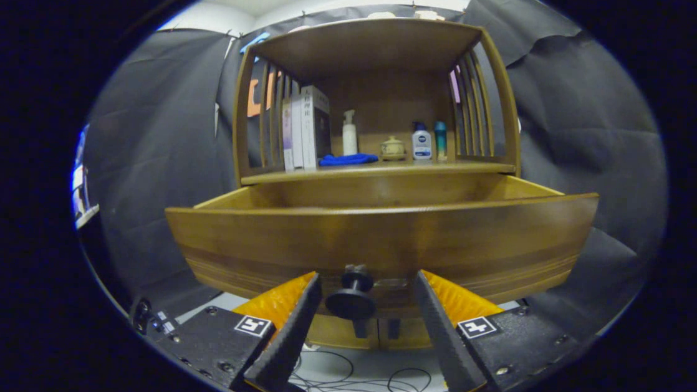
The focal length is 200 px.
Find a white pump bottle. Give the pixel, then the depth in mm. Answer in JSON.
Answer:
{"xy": [349, 132], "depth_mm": 601}

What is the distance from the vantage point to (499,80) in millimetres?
226

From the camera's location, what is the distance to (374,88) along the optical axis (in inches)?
22.97

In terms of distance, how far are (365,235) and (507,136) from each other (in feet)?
1.097

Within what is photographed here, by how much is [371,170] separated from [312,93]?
0.355 metres

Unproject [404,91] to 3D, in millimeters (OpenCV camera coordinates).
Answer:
(175, -402, 567)

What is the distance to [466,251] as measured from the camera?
0.415 ft

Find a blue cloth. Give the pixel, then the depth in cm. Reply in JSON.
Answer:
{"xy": [348, 160], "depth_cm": 52.5}

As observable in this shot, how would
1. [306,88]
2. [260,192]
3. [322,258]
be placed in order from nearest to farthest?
[322,258] → [260,192] → [306,88]

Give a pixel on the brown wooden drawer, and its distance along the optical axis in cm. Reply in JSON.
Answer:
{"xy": [379, 240], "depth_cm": 13.5}

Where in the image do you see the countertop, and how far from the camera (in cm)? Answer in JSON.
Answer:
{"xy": [379, 170], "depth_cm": 30.5}

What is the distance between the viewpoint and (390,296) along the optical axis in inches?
5.89

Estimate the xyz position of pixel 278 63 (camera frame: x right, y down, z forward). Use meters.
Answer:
(-0.222, -0.438, 0.427)

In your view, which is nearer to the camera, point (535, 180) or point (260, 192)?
point (260, 192)

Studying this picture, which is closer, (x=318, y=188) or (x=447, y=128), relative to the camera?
(x=318, y=188)

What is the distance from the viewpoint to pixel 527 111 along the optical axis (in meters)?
0.533

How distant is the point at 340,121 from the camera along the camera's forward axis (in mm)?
640

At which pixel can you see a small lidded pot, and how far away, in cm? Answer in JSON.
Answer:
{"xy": [393, 148], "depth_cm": 55.7}

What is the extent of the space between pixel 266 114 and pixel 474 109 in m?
0.522

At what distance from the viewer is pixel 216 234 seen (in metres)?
0.168

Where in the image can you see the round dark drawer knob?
(350, 299)

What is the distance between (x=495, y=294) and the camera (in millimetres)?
132

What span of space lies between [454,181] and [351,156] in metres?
0.285
